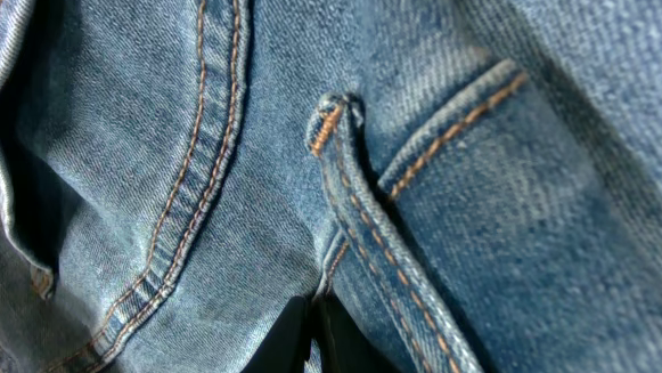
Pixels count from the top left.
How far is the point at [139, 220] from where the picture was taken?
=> In camera coordinates, the point at [139, 220] has a depth of 0.112 m.
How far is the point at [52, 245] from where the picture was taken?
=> In camera coordinates, the point at [52, 245] has a depth of 0.142 m.
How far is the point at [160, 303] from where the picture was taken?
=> In camera coordinates, the point at [160, 303] has a depth of 0.124 m.
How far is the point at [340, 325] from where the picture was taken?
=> In camera coordinates, the point at [340, 325] has a depth of 0.075 m.
